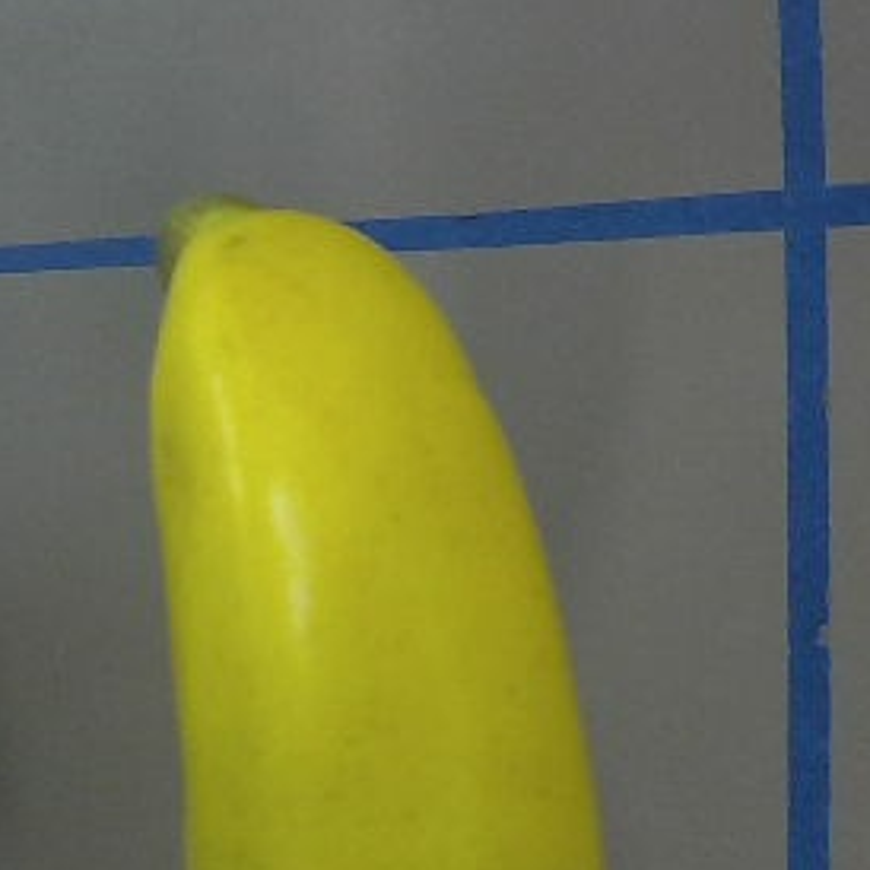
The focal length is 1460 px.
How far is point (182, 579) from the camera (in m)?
0.14
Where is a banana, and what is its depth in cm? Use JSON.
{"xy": [395, 849], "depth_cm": 12.6}
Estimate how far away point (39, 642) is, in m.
0.52
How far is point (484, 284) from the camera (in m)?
0.41
